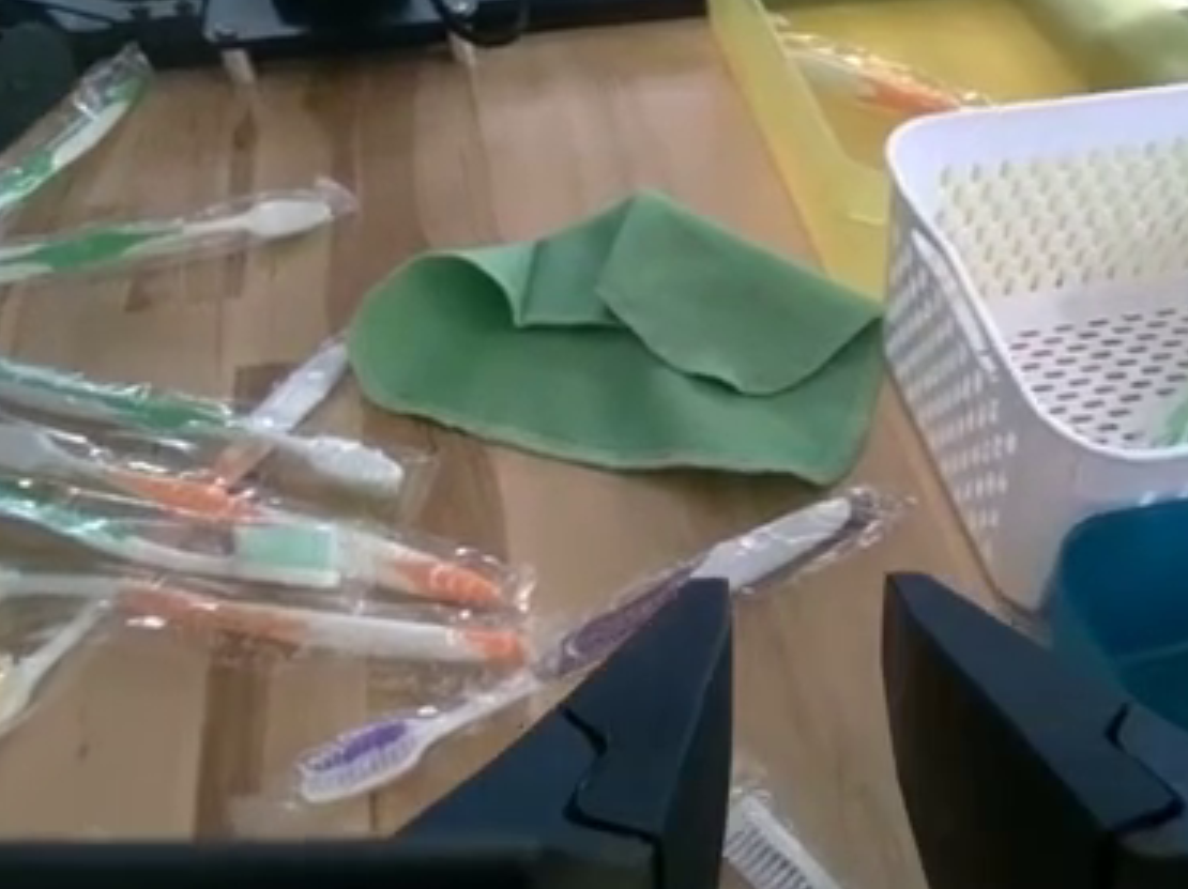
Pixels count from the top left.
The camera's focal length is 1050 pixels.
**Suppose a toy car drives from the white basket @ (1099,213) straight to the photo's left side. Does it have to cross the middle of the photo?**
yes

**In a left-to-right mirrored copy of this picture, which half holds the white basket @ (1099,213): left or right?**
left

